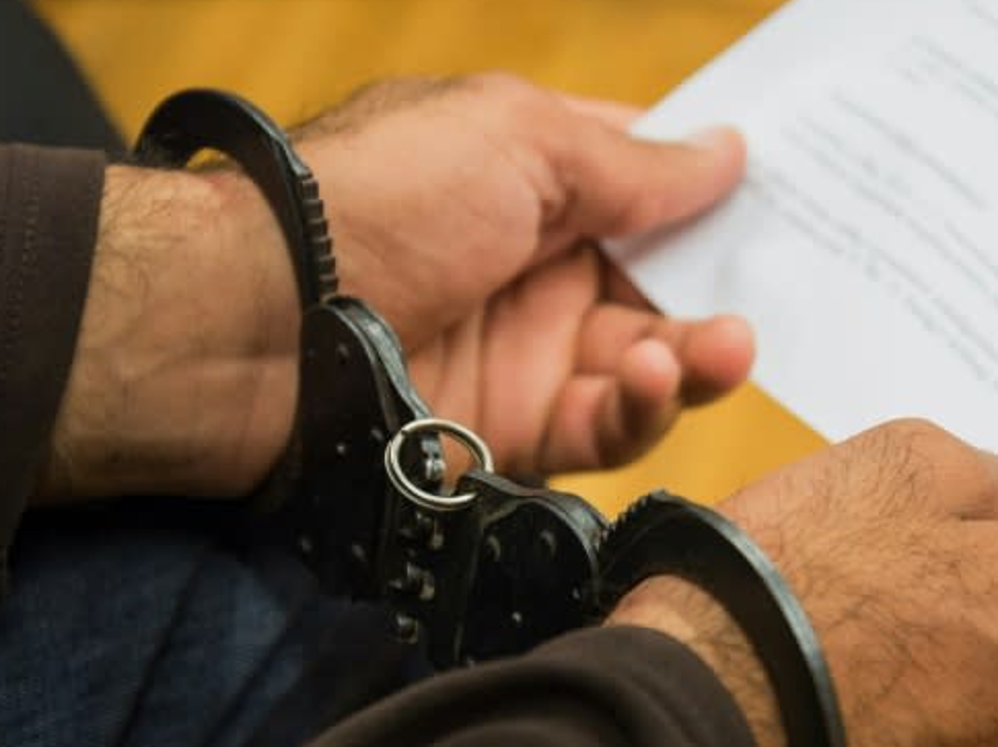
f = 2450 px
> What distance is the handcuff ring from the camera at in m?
0.520 m
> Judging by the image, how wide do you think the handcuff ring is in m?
0.023 m
